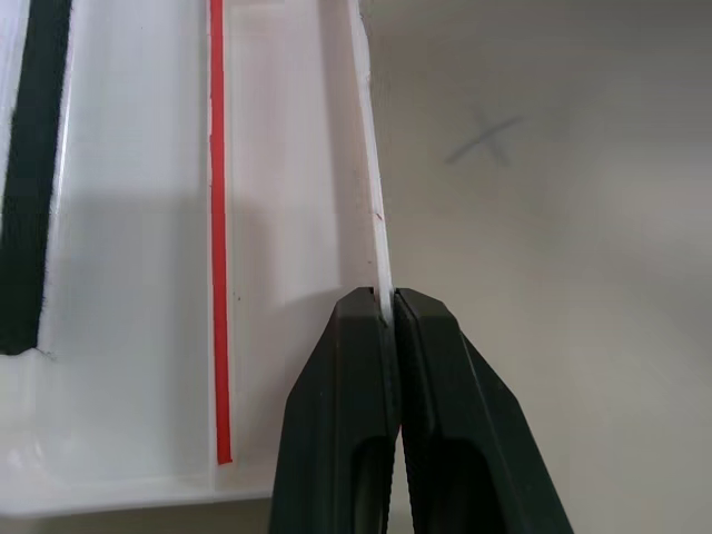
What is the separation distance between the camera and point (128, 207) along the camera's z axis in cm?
11.9

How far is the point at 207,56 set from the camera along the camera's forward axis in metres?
0.135

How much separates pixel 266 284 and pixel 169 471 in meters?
0.049

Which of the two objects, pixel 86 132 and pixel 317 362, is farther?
pixel 86 132

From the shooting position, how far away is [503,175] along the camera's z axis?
13.3 centimetres

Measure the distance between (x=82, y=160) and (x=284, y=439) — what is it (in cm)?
10.5

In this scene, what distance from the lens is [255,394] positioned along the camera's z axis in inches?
4.07

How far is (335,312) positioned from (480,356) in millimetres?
26

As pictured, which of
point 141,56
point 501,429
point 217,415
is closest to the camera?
point 501,429

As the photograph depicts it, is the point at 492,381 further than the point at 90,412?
No

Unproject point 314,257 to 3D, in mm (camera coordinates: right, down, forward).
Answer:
(-11, -3, 117)

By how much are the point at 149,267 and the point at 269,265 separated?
31 mm

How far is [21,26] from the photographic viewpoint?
122 millimetres

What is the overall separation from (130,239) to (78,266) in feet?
0.047

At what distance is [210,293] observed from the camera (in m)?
0.112

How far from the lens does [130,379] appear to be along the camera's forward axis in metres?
0.105

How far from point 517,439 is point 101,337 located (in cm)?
9.8

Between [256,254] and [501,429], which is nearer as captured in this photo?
[501,429]

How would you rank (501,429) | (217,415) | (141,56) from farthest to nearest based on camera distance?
(141,56) > (217,415) > (501,429)

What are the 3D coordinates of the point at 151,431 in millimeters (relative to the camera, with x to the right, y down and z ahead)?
(-47, 38, 102)

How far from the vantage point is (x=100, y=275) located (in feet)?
0.370

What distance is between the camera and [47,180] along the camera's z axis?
4.60 inches

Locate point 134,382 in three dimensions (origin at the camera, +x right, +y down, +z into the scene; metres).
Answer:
(-0.053, 0.027, 0.105)
